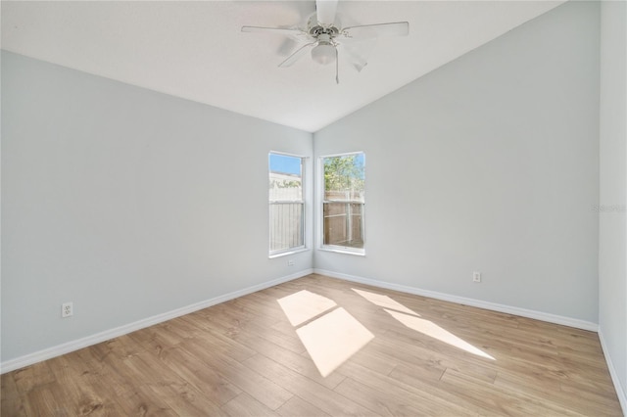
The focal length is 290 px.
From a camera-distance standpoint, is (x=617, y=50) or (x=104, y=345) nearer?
(x=617, y=50)

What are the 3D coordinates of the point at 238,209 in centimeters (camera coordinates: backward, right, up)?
(-384, -99, -2)

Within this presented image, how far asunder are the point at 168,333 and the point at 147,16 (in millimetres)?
2697

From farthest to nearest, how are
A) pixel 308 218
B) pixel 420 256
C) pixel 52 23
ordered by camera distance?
1. pixel 308 218
2. pixel 420 256
3. pixel 52 23

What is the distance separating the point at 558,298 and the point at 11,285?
192 inches

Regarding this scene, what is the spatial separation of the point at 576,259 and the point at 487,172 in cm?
119

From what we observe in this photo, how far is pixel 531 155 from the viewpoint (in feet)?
10.1

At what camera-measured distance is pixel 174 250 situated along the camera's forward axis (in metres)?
3.18

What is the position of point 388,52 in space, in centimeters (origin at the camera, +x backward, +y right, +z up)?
(-305, 79, 164)

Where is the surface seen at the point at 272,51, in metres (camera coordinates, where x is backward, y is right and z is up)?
(-2.69, -0.38, 1.46)

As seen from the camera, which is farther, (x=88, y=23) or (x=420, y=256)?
(x=420, y=256)

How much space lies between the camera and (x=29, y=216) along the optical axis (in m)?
2.27

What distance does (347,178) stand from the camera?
4656mm

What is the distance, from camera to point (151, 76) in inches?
108

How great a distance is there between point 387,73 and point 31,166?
358 cm

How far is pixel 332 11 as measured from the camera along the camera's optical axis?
6.17 ft

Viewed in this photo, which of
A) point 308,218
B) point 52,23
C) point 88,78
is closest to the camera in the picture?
point 52,23

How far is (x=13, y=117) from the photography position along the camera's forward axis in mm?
2188

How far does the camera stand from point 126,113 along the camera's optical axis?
279 centimetres

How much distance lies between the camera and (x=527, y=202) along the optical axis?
3.10m

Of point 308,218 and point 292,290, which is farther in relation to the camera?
point 308,218

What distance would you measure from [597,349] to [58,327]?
4.54m

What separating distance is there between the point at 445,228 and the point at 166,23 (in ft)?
11.6
